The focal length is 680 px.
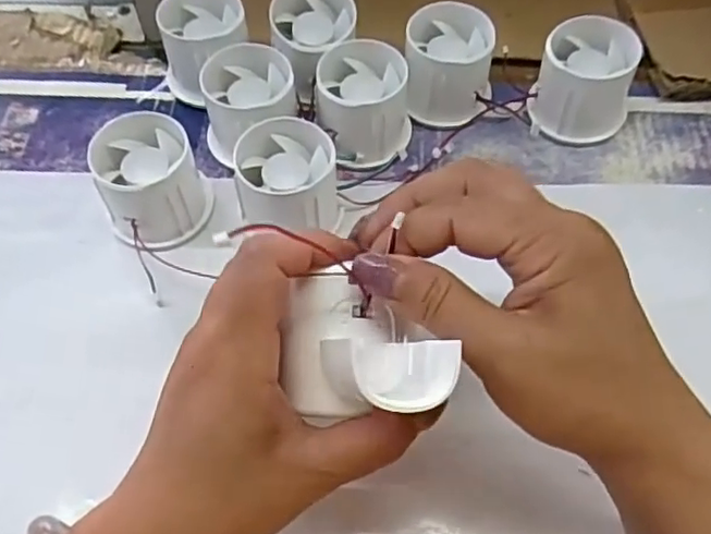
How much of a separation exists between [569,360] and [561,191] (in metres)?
0.203

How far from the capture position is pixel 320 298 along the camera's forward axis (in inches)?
10.14

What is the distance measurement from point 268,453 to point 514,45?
33.3 centimetres

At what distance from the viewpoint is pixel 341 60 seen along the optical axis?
389mm

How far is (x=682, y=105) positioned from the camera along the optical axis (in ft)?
1.386

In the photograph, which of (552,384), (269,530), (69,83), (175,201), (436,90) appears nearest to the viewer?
(552,384)

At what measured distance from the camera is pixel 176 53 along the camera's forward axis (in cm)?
40.3

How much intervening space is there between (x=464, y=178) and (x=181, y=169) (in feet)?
0.536

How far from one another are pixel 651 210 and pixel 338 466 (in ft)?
0.793

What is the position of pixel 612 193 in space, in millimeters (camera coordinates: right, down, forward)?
(146, -42, 387)

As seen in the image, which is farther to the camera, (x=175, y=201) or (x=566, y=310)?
(x=175, y=201)

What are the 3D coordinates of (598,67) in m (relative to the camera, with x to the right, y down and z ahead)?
(0.139, -0.115, 0.389)

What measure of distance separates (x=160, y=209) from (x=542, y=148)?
22.4cm

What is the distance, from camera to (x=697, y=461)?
0.210 metres

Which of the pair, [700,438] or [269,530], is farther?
[269,530]

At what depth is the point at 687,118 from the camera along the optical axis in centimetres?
41.3

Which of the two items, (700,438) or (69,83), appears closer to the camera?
(700,438)

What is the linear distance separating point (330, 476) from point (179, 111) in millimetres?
273

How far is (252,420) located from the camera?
0.236 m

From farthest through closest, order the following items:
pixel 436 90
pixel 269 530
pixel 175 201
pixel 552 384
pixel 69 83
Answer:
1. pixel 69 83
2. pixel 436 90
3. pixel 175 201
4. pixel 269 530
5. pixel 552 384

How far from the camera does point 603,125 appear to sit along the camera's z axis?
1.300 feet

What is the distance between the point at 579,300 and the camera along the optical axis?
20.9 cm

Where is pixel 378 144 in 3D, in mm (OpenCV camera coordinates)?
(13, -69, 385)
